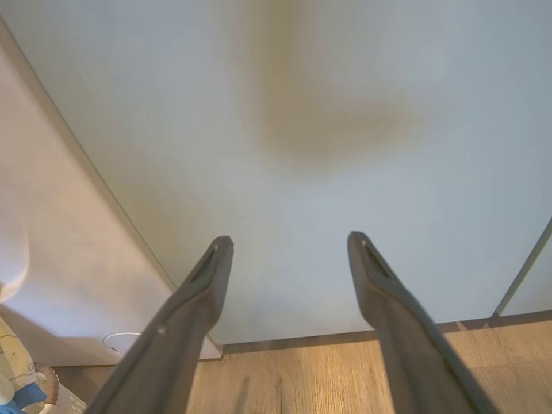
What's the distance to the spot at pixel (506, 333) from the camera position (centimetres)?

44.2 centimetres

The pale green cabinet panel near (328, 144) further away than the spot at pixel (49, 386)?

no

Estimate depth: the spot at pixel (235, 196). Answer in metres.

0.248 metres

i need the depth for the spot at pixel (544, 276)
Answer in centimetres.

32.9 centimetres

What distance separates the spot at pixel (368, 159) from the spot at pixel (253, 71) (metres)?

0.111 metres

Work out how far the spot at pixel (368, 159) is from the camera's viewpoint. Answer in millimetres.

223 millimetres

